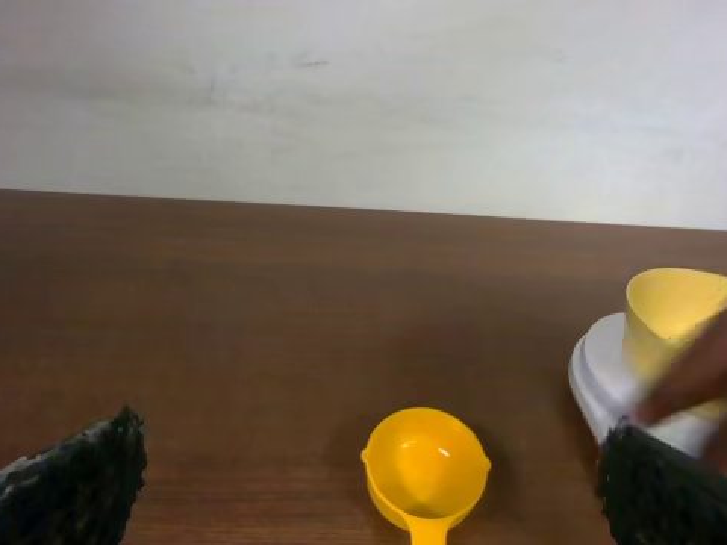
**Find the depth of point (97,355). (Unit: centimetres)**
36.7 centimetres.

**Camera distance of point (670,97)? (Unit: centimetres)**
55.9 centimetres.

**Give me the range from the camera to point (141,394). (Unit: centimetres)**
33.4 centimetres.

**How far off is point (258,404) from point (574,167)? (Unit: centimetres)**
48.2 centimetres.

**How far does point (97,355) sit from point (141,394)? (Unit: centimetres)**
6.0 centimetres.

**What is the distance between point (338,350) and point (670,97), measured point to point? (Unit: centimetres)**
49.4 centimetres.

